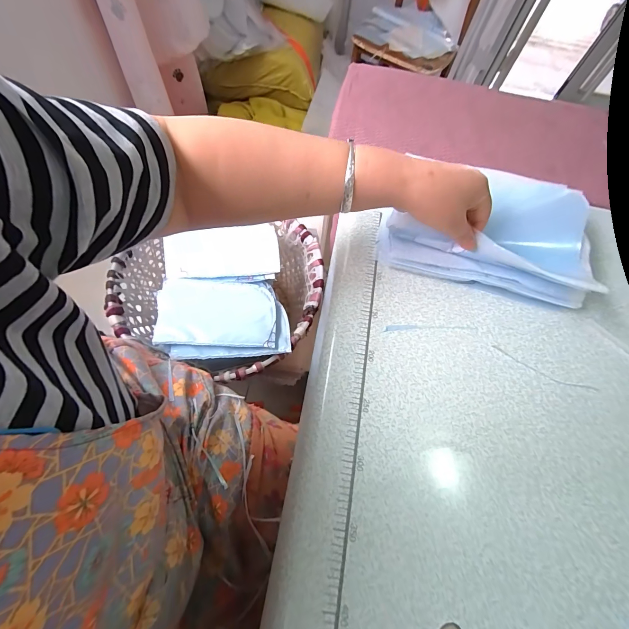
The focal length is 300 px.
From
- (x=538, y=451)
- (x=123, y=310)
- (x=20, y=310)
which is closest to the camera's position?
(x=20, y=310)

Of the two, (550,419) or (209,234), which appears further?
(209,234)

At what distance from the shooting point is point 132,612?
0.235 metres

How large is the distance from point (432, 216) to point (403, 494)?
25.4 centimetres

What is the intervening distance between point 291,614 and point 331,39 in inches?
96.42

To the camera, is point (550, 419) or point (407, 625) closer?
point (407, 625)

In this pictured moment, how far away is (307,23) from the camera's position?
146.1 cm

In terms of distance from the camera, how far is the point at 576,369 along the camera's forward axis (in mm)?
320

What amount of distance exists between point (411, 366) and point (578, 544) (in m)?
0.191

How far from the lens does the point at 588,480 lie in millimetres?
272

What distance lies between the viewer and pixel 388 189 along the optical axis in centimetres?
27.2

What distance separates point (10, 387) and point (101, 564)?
133 millimetres

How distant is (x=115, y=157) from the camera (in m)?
0.188

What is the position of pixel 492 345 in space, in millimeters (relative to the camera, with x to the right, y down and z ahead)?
(192, 33, 326)

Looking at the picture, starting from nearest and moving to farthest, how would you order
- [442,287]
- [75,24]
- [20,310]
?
[20,310], [442,287], [75,24]

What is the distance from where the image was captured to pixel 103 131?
192 millimetres

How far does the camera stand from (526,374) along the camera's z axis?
313 mm

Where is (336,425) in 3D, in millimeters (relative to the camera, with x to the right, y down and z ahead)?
(21, 101, 277)

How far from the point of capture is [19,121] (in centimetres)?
15.4

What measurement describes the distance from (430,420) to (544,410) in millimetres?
118

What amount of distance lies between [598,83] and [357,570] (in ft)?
7.855

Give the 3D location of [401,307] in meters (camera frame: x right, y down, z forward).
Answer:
(0.098, -0.008, 0.338)
